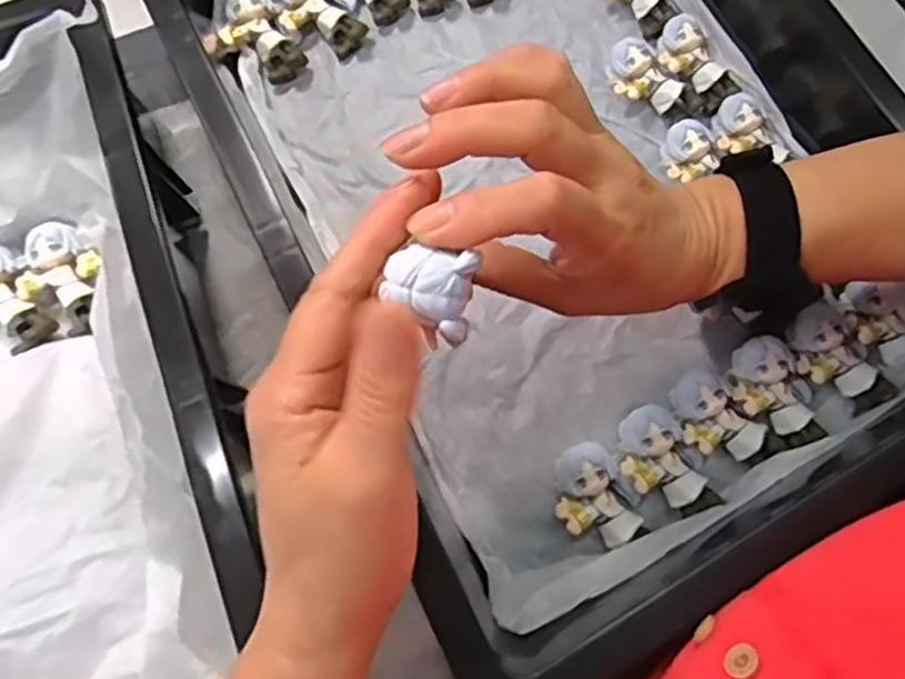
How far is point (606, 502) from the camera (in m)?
0.36
